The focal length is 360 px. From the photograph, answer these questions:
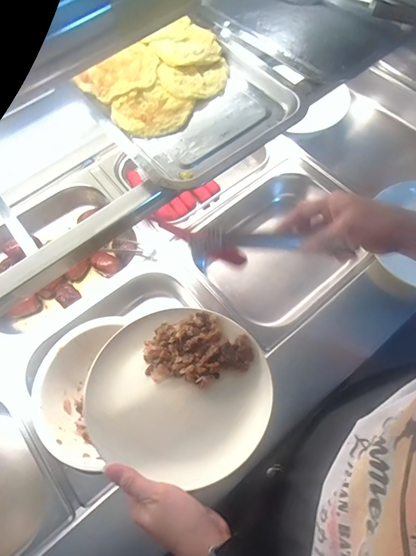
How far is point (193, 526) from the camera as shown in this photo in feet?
1.091

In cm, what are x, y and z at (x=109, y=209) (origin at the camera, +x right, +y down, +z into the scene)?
(-11.0, -7.7, 40.5)

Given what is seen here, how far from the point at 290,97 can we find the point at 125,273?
0.414m

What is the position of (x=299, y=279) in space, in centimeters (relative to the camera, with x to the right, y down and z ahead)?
(18.2, 0.2, 71.9)

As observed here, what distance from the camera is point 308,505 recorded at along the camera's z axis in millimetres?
343

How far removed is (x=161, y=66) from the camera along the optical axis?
1.482 feet

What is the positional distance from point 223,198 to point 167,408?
0.492 meters

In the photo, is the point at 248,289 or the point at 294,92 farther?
the point at 248,289

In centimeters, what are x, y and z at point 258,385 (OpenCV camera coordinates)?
(6.4, 13.4, 45.5)

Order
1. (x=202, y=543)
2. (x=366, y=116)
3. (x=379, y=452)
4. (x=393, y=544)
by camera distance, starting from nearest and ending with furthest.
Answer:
(x=393, y=544)
(x=379, y=452)
(x=202, y=543)
(x=366, y=116)

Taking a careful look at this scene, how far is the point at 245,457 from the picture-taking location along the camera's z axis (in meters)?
0.398

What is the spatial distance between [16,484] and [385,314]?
68.7cm

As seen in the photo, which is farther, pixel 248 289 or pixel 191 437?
pixel 248 289

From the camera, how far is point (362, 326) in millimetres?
615

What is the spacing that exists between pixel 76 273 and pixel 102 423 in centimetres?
37.3

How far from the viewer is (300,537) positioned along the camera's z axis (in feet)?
1.080

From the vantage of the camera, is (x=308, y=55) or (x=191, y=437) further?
(x=308, y=55)

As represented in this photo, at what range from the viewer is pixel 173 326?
507 millimetres

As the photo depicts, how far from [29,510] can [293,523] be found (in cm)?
45.0

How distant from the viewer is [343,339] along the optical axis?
1.963 feet

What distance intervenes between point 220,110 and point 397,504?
16.34 inches

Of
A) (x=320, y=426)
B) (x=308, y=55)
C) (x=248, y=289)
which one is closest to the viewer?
(x=320, y=426)

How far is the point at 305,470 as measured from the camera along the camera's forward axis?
371mm
